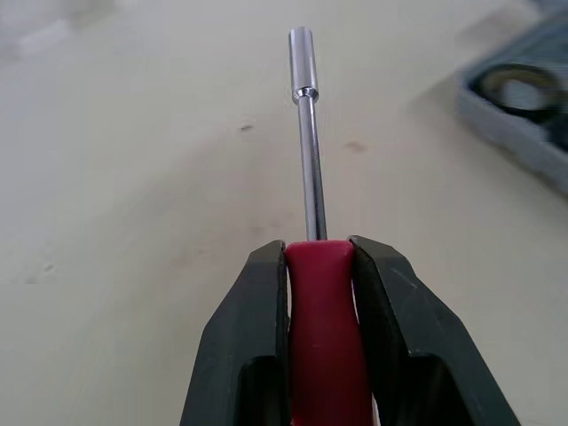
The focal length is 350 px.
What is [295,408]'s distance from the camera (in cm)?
7.3

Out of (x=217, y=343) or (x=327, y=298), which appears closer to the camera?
(x=217, y=343)

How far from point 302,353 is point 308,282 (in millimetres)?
17

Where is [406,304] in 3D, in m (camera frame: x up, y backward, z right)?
(-0.017, -0.065, 0.022)

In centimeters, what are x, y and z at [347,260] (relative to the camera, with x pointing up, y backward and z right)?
(-1.1, -8.9, 1.5)

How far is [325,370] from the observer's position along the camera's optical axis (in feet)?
0.242

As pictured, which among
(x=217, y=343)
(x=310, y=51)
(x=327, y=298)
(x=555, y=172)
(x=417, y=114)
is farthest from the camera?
(x=417, y=114)

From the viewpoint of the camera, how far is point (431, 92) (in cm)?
21.0

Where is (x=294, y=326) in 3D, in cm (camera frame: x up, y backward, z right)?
(-2.5, -8.1, 0.1)

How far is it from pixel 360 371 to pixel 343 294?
0.017 m

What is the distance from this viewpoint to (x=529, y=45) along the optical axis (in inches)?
7.86

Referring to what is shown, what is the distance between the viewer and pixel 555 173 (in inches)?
6.71

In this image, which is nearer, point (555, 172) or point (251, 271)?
point (251, 271)

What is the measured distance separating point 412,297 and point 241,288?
3.4cm

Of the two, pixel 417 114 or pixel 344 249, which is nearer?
pixel 344 249

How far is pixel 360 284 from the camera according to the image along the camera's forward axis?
0.084m

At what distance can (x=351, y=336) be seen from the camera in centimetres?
7.8

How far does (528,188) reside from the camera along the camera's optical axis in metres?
0.172

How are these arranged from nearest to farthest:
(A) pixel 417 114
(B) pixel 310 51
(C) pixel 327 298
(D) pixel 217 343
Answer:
(D) pixel 217 343 → (C) pixel 327 298 → (B) pixel 310 51 → (A) pixel 417 114

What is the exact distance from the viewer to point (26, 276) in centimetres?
19.4

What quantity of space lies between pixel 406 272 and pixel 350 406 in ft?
0.097

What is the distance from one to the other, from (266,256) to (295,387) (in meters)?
0.030
